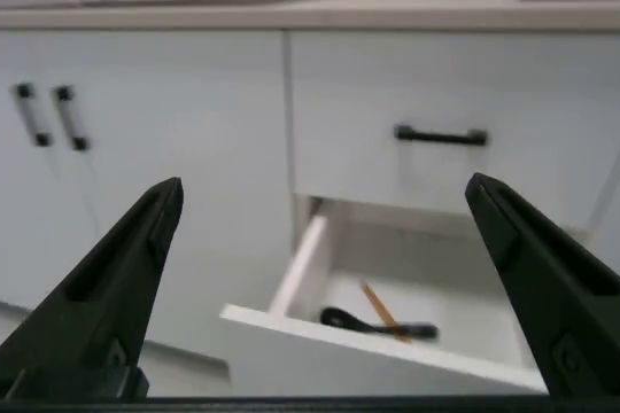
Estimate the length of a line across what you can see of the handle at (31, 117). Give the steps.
Physical size ≈ 10.0 cm
Edges: (20, 83), (41, 146)
Size in the image = √((41 − 20)² + (146 − 83)²) = 66 px
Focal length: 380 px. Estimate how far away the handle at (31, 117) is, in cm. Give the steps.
Depth = focal length × physical size / size in the image = 380 × 10.0 / 66 = 57.6 cm
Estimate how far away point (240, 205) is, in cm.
58.7
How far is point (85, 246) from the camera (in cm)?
73.9
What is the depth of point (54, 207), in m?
0.710
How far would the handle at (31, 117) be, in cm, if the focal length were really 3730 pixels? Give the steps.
Depth = focal length × physical size / size in the image = 3730 × 10.0 / 66 = 565.2 cm
